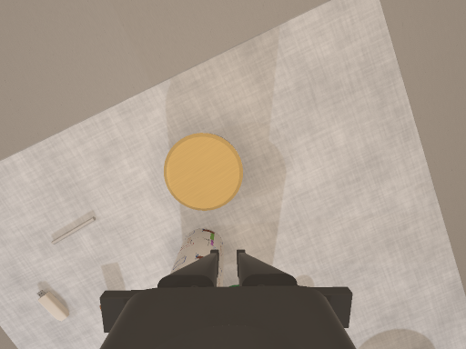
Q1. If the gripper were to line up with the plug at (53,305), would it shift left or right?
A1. Left.

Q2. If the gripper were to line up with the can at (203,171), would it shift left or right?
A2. Left.

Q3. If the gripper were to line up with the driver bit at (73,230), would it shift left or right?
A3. Left.

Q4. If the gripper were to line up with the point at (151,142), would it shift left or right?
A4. Left.

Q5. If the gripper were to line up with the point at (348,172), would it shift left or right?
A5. Right.

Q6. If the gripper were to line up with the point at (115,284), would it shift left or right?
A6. Left.

